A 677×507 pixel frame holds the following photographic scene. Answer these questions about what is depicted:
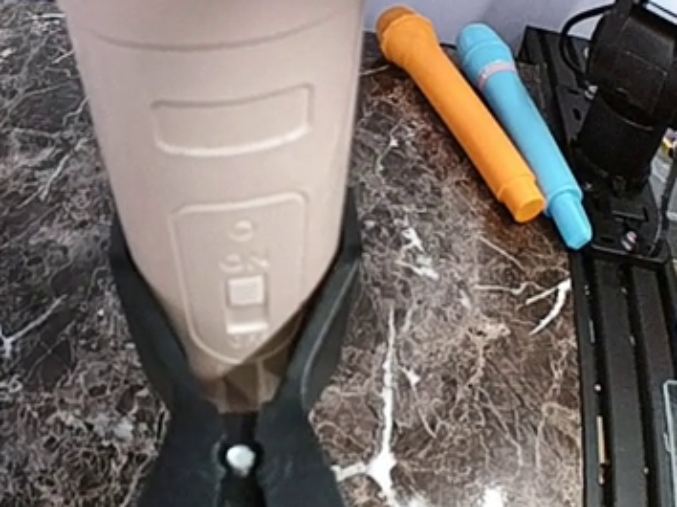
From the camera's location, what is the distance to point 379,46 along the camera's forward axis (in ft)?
1.800

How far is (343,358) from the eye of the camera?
360 millimetres

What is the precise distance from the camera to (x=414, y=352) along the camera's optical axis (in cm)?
36.9

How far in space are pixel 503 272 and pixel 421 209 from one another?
7.2 centimetres

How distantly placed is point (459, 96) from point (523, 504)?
29.9 centimetres

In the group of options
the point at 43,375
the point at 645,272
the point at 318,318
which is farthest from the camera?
the point at 645,272

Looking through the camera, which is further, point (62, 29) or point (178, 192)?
point (62, 29)

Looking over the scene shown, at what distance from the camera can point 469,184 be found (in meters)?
0.467

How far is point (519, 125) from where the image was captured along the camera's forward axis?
47.5 cm

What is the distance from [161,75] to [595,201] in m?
0.449

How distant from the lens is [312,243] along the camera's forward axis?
0.286 feet

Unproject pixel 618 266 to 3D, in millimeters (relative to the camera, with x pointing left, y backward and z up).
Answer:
(-197, -433, -10)

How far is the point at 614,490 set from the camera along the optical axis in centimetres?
32.3

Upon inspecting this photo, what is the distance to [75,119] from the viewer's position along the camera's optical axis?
0.472 metres

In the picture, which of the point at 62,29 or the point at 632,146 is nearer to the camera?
the point at 632,146

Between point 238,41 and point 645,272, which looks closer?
point 238,41

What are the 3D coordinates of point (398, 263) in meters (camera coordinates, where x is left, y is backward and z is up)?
(-0.038, -0.411, -0.006)

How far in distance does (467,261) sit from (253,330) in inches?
13.31

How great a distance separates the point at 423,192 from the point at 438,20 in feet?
0.925

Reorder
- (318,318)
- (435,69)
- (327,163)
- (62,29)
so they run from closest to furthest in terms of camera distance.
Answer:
(327,163) < (318,318) < (435,69) < (62,29)

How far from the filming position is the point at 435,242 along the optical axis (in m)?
0.427

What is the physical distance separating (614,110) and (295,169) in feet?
1.391

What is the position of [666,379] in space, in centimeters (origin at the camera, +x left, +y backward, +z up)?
(-20.7, -37.2, -7.7)
